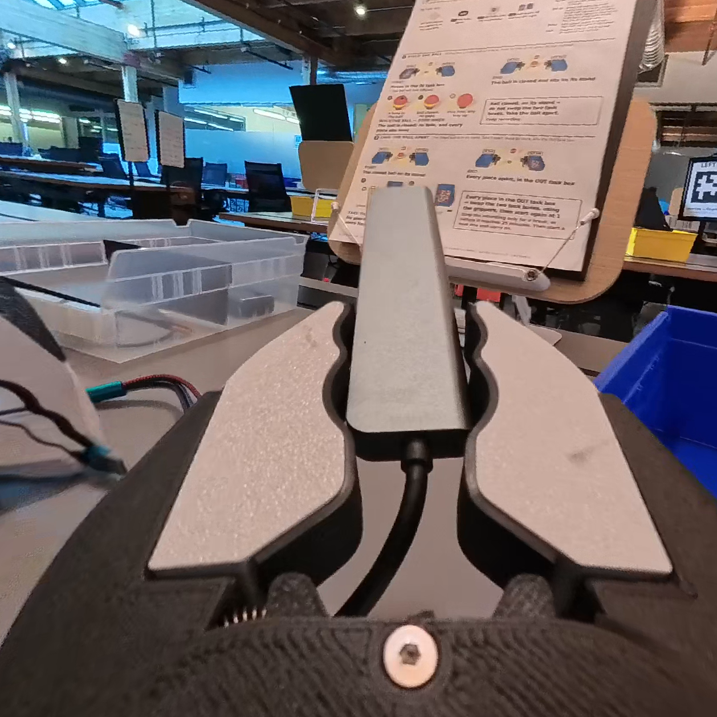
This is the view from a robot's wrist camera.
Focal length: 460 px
Q: How much farther from the camera is the point at (681, 256) than the point at (416, 279)?
A) 138 cm
B) 493 cm
C) 261 cm
A: A) 138 cm
Q: In this picture, how far from the camera is the point at (139, 412)?
A) 21 cm
B) 36 cm
A: B) 36 cm
Q: Between the point at (526, 71) and the point at (583, 544), which is at greater depth?
A) the point at (526, 71)
B) the point at (583, 544)
A: A) the point at (526, 71)
Q: Depth estimate for the point at (315, 619), please.
A) 6 cm
B) 3 cm
C) 12 cm
D) 24 cm
A: A) 6 cm
Q: Estimate the distance from the camera to the point at (661, 285).
A) 257 cm
B) 434 cm
C) 152 cm
D) 90 cm
A: C) 152 cm
